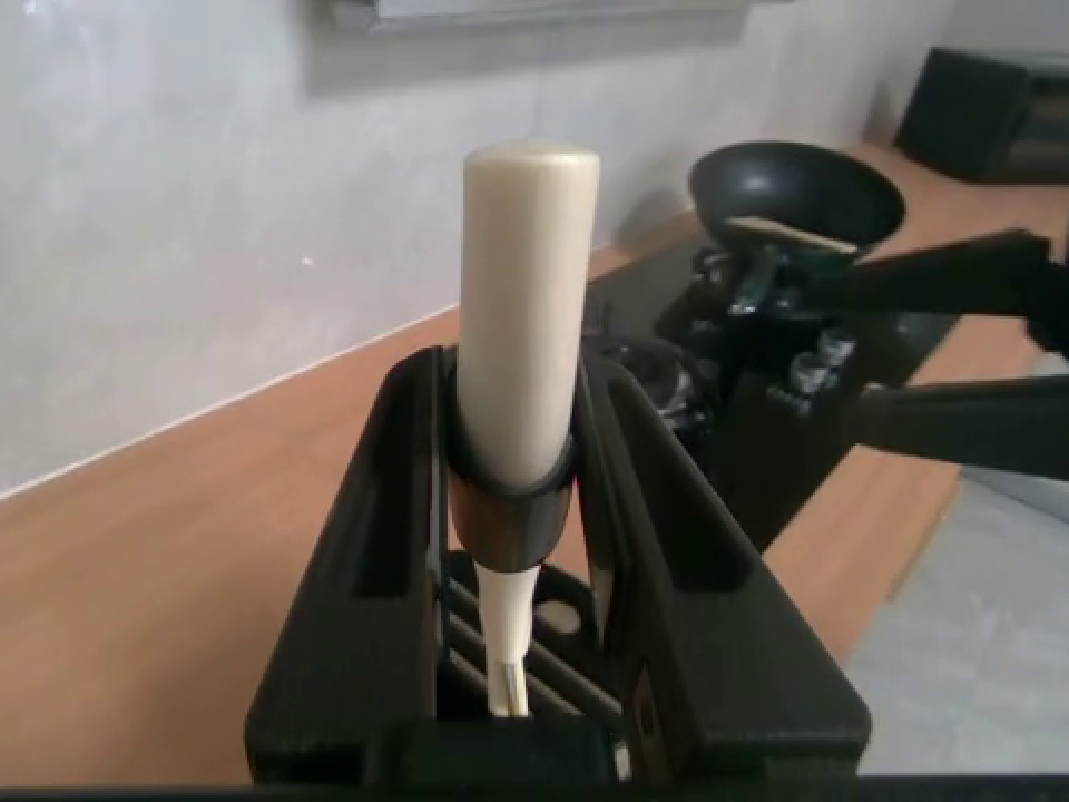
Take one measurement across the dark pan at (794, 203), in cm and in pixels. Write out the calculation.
Physical size ≈ 27.4 cm
Endpoints: (690, 183), (900, 224)
Apparent size = √((900 - 690)² + (224 - 183)²) = 214 px
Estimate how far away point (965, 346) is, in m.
0.901
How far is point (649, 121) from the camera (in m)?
1.074
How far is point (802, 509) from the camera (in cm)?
59.8
